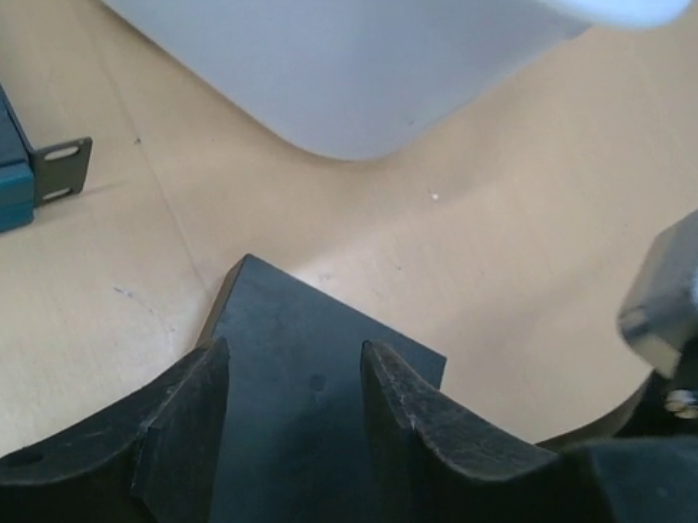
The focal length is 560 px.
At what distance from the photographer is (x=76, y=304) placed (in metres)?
0.20

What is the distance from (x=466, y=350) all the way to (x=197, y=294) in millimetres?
137

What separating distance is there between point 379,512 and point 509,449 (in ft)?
0.12

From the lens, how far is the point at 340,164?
27.9cm

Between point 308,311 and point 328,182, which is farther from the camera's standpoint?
point 328,182

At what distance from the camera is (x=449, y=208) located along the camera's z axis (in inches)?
12.03

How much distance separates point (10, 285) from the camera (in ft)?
0.62

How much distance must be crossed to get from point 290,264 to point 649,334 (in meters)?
0.16

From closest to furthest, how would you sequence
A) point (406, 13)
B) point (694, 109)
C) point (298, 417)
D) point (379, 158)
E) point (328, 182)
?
point (406, 13), point (298, 417), point (328, 182), point (379, 158), point (694, 109)

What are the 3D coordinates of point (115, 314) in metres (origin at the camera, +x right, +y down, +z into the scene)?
(-0.088, 0.020, 0.205)

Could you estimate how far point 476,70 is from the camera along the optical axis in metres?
0.20

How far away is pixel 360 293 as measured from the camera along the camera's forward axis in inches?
10.29

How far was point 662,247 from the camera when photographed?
0.477 ft

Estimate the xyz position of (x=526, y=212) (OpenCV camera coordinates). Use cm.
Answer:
(10.3, -2.8, 33.5)

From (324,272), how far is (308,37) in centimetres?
10.2

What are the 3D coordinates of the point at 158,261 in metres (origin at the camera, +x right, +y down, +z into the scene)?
(-0.076, 0.000, 0.219)

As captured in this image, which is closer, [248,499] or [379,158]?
[248,499]

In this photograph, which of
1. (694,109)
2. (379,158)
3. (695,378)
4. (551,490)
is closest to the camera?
(551,490)

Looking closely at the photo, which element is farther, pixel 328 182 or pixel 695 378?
pixel 328 182

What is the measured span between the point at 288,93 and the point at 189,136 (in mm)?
50

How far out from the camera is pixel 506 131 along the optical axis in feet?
1.14

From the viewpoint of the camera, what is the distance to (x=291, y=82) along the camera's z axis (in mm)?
217

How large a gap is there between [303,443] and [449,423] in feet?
0.41
